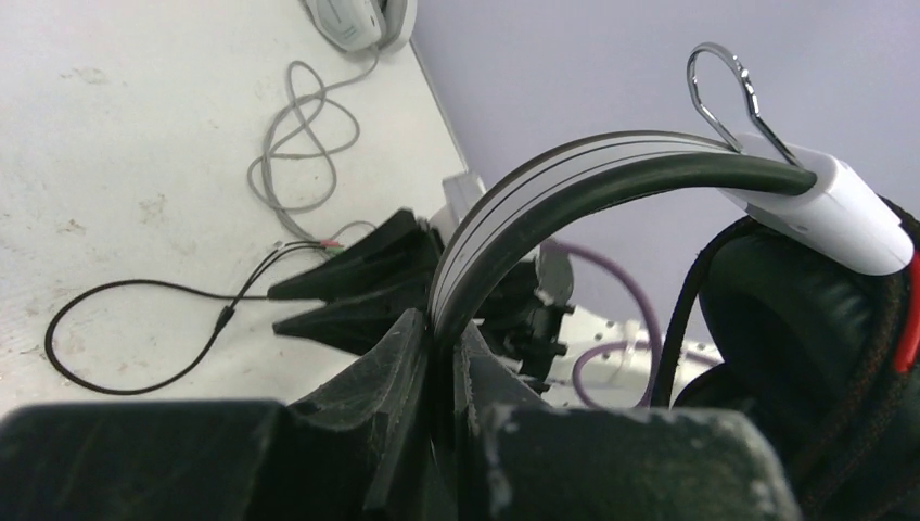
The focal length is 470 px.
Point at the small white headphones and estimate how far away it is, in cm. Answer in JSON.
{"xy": [359, 24], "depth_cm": 65.6}
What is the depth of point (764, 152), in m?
0.12
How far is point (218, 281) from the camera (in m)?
0.51
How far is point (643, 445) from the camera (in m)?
0.03
